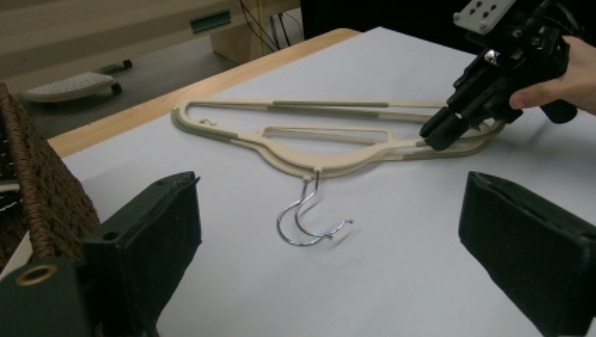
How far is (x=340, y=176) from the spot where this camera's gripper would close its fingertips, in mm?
213

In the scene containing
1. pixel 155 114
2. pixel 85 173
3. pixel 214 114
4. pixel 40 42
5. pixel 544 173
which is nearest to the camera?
pixel 544 173

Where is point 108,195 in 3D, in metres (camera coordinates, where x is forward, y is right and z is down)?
(0.312, -0.194, 0.030)

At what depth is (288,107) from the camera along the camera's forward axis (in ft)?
1.345

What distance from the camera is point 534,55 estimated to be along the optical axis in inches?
10.18

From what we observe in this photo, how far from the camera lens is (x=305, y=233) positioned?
27.1 cm

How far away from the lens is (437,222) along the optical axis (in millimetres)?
275

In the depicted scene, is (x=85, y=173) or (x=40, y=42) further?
(x=40, y=42)

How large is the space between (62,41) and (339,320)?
1400 millimetres

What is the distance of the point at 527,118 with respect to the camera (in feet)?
1.268

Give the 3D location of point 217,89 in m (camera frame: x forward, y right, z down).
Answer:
(0.508, -0.134, -0.131)

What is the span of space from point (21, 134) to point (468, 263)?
1.091ft

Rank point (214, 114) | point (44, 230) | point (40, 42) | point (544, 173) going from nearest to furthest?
point (44, 230), point (544, 173), point (214, 114), point (40, 42)

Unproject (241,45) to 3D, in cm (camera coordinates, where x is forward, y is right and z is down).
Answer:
(180.6, -33.4, -72.5)

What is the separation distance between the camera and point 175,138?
381mm

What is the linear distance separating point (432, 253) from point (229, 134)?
0.823 ft

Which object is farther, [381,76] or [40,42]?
[40,42]

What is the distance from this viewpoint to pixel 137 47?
129.3 cm

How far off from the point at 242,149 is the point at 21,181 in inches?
8.81

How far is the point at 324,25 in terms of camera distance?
1375 millimetres

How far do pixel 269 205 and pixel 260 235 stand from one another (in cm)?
3.5

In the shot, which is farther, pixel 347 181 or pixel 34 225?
pixel 347 181

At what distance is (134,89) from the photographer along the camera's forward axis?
5.608 ft

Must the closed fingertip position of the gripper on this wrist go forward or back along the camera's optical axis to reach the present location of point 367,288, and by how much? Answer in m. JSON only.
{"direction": "forward", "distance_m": 0.120}

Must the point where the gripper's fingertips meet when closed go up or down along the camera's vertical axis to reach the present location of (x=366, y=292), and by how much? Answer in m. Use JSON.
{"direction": "down", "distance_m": 0.088}

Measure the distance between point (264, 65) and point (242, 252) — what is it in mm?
409

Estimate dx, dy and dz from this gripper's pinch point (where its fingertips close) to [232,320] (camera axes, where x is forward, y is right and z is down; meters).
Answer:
(0.106, -0.057, 0.104)
